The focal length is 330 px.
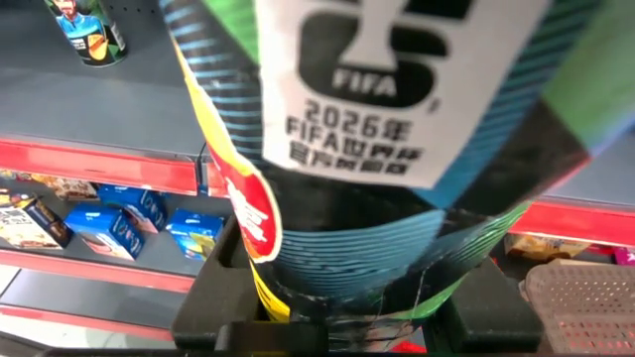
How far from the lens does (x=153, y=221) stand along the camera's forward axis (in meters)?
0.693

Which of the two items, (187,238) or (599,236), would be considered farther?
(187,238)

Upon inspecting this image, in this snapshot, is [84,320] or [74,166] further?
[84,320]

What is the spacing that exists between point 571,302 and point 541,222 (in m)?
0.099

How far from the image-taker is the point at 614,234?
355 millimetres

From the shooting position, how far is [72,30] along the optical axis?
1.446ft

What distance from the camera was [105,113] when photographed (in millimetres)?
425

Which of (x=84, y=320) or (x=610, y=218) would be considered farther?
(x=84, y=320)

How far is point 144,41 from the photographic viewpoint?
1.730ft

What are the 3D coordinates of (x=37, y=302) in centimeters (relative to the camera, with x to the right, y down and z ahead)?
(-85.9, 38.5, 98.9)

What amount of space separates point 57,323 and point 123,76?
3.322ft

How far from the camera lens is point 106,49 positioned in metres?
0.473

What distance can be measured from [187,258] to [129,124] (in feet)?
1.218

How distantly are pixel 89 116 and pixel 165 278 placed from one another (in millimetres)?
393

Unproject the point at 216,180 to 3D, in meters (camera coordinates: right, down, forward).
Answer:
(-0.116, 0.004, 0.378)

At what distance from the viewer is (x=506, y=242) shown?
2.291 feet

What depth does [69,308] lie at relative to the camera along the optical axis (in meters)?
0.998

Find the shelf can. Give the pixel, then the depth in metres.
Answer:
(88, 25), 0.444 metres
